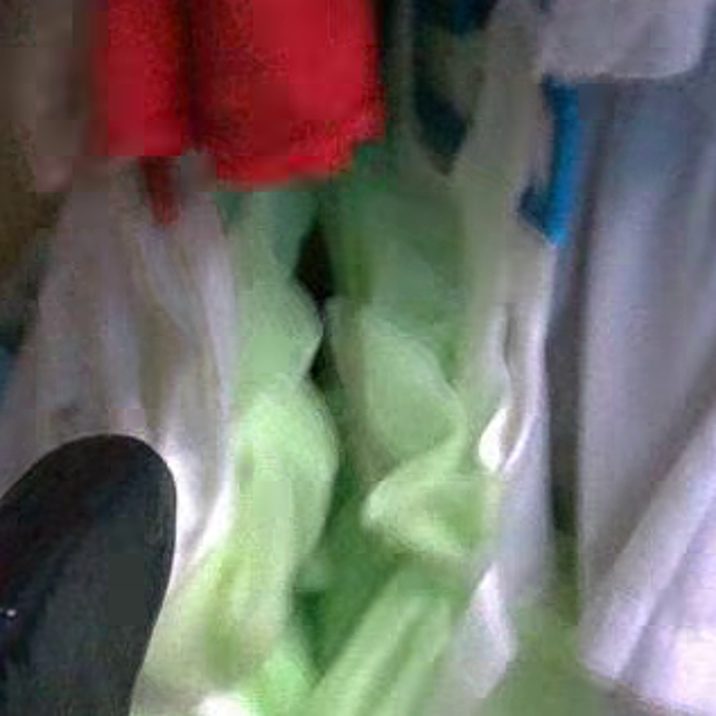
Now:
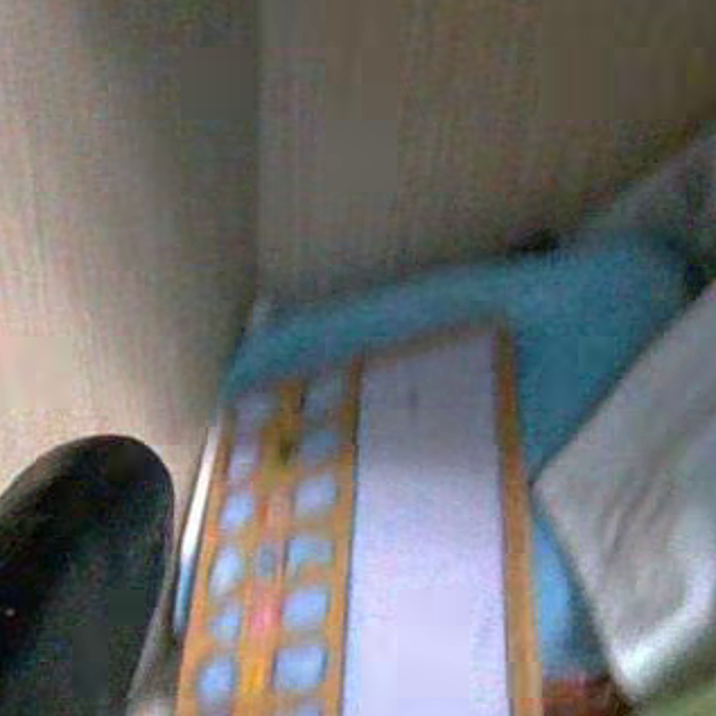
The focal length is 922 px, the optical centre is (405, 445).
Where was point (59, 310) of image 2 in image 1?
out of view
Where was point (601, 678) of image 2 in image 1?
out of view
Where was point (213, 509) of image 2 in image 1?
out of view
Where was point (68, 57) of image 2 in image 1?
out of view
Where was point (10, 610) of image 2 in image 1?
on the gripper
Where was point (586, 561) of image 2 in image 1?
out of view
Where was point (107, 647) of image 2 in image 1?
on the gripper
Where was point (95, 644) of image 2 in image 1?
on the gripper
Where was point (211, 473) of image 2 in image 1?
out of view
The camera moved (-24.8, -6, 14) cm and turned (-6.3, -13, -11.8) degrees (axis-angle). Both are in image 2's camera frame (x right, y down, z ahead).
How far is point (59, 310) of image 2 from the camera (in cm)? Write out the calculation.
Same point in image 1: out of view, so can't triangulate
Estimated depth ≈ 33.8 cm
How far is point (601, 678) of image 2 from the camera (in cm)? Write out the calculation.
Same point in image 1: out of view, so can't triangulate
Estimated depth ≈ 42.7 cm
